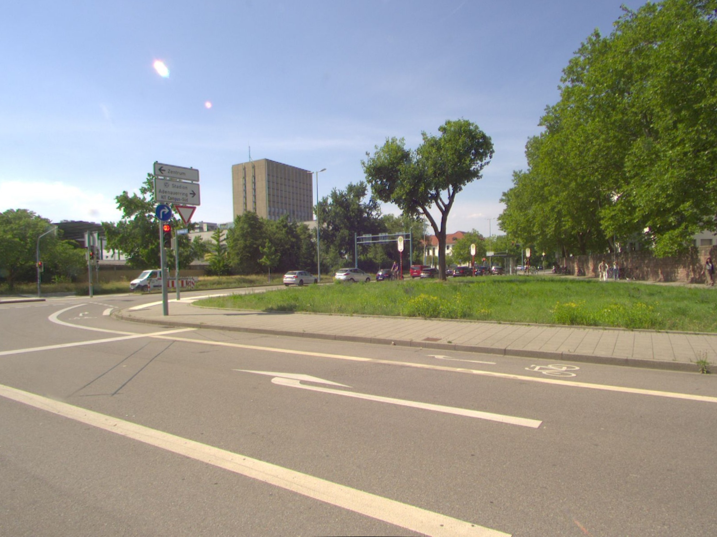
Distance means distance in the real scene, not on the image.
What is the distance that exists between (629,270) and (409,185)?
22.3m

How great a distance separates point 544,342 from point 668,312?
6.30 m

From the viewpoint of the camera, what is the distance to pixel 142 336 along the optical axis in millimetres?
11453

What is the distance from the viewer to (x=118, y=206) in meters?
55.7

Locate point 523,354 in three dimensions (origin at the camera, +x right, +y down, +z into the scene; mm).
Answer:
(3071, 1541, 8093)

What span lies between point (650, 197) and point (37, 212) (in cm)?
5615

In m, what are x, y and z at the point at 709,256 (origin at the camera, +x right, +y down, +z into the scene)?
(22.08, -0.70, 27.35)

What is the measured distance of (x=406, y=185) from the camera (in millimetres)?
27886

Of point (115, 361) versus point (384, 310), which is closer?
point (115, 361)

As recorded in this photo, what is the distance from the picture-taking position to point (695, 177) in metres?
23.7

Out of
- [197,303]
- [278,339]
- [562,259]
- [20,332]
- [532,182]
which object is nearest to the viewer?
[278,339]

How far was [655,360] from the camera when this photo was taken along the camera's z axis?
7129mm

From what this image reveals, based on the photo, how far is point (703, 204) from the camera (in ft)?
78.1

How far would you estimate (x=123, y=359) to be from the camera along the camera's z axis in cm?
828

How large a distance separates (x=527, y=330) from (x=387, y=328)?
3.35 meters

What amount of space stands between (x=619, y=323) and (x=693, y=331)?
1399 millimetres

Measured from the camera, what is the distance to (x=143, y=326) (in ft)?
44.2

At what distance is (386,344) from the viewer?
381 inches

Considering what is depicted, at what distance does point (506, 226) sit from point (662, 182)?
33.5 metres

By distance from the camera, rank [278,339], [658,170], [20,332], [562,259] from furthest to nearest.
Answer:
[562,259], [658,170], [20,332], [278,339]

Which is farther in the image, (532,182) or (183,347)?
(532,182)

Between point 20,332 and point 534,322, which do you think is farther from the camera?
point 20,332

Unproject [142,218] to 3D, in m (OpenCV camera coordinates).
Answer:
(-28.06, -6.21, 57.84)
